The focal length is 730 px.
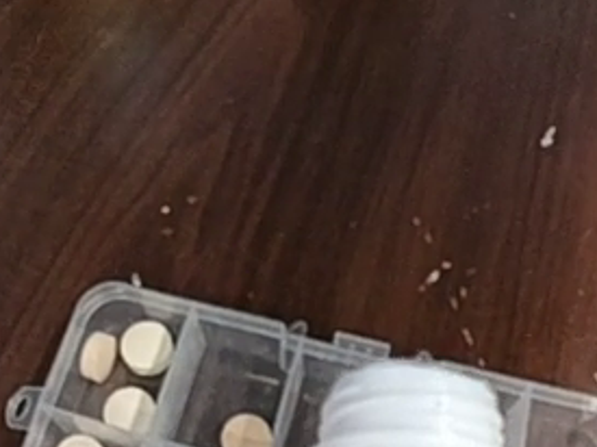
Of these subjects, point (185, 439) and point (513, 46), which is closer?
point (185, 439)

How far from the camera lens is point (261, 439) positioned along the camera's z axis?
0.512 feet

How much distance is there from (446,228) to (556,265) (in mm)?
31

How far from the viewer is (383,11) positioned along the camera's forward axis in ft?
0.778

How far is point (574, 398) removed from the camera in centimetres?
14.6

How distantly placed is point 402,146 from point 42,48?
0.402ft

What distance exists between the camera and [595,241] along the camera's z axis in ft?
0.619

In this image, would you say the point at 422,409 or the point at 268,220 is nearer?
the point at 422,409

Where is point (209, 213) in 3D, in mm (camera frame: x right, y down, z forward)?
(-24, -3, 193)

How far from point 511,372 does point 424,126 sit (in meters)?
0.078

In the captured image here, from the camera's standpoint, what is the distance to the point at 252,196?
0.644ft

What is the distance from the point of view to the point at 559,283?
0.182m

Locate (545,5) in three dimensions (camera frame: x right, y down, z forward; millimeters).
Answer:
(86, -79, 243)

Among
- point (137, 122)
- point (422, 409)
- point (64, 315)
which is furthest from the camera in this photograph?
point (137, 122)

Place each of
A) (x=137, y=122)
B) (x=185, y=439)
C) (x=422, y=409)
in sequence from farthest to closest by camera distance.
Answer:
(x=137, y=122), (x=185, y=439), (x=422, y=409)

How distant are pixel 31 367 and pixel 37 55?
10.9 centimetres

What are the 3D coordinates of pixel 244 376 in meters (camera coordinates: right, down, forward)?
(-0.013, 0.034, 0.163)

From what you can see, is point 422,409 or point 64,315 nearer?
point 422,409

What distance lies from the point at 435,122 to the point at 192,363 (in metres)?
0.101

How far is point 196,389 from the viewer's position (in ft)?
0.529

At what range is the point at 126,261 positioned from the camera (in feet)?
0.611

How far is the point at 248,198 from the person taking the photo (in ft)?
0.643

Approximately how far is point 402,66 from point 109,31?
0.096 metres
